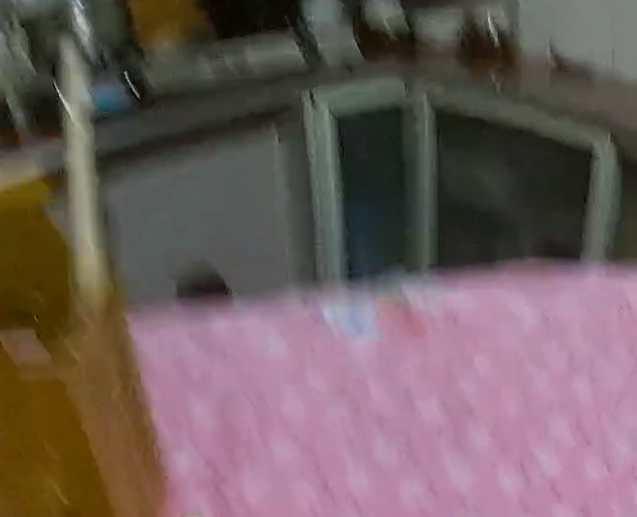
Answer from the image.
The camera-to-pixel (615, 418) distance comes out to 307 mm.
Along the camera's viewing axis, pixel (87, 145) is 210 mm out.
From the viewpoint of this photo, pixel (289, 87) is 1194 mm away.
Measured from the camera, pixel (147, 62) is 1118 mm away.
